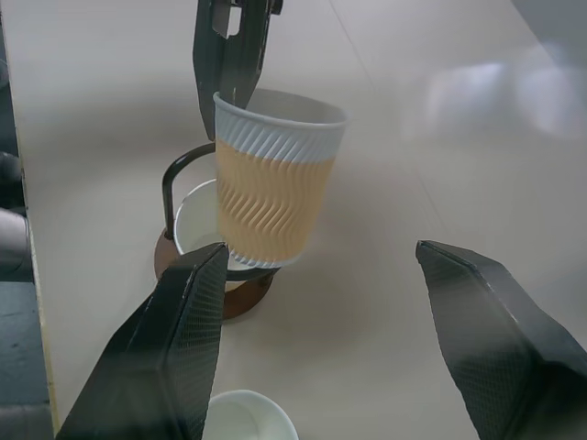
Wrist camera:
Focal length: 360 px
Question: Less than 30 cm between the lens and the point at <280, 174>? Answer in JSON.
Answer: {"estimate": true}

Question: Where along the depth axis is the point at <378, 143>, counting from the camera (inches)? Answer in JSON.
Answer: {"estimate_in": 17.2}

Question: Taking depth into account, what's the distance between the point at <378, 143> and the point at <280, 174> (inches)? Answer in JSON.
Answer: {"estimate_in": 11.7}

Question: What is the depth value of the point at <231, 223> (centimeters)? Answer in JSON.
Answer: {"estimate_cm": 19.9}

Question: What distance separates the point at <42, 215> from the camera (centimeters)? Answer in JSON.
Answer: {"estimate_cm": 30.6}

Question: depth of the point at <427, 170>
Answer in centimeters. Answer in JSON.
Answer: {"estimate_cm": 44.4}

